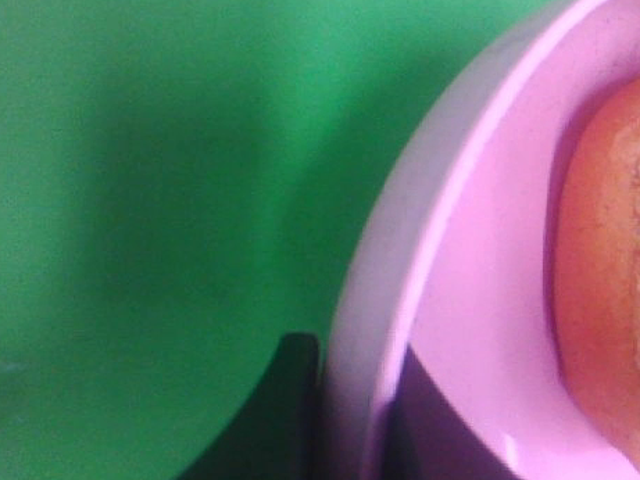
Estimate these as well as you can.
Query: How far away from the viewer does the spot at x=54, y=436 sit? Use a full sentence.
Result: The spot at x=54, y=436 appears at a camera distance of 16.1 cm.
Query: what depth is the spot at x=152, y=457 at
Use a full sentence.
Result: Along the camera's viewing axis, the spot at x=152, y=457 is 17.3 cm out.
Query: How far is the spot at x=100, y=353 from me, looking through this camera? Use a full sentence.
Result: The distance from the camera to the spot at x=100, y=353 comes out to 16.4 cm.
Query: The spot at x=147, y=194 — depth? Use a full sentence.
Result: The range from the camera to the spot at x=147, y=194 is 16.6 cm.
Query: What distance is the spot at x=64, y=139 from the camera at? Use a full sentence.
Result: Looking through the camera, the spot at x=64, y=139 is about 15.5 cm away.
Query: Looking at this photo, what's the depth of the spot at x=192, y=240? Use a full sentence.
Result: The z-distance from the camera to the spot at x=192, y=240 is 17.2 cm.
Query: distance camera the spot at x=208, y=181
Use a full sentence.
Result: From the lens, the spot at x=208, y=181 is about 17.3 cm away.
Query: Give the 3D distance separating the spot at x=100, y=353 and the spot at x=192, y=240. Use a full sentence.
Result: The distance of the spot at x=100, y=353 from the spot at x=192, y=240 is about 3.3 cm.
